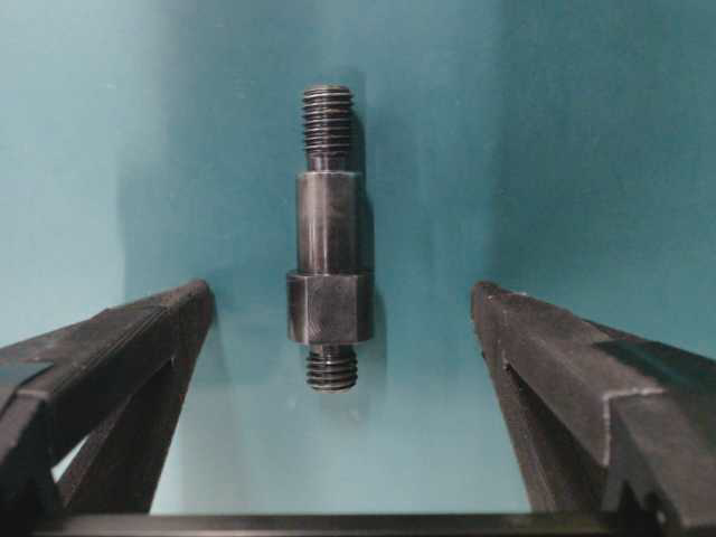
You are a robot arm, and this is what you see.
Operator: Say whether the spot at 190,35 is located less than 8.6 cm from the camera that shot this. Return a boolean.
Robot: false
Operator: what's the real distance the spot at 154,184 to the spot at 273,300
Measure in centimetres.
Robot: 3.8 cm
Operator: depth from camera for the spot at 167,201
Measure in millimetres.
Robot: 164 mm
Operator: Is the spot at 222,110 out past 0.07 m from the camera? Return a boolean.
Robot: true
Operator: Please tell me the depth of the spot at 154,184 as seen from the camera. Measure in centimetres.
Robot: 16.3 cm
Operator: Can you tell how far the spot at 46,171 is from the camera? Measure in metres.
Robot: 0.160 m
